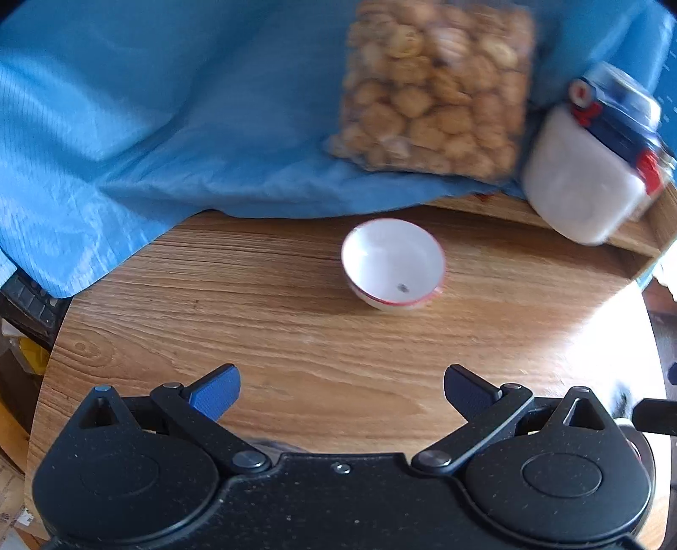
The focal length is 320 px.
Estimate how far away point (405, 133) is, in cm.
21.2
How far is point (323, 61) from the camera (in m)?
0.229
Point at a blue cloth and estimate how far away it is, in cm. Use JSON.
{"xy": [148, 127], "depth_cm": 23.7}
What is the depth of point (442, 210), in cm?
33.4
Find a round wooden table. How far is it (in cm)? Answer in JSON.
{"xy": [296, 339], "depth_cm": 25.2}
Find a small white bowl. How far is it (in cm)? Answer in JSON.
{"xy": [394, 265], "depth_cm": 27.6}
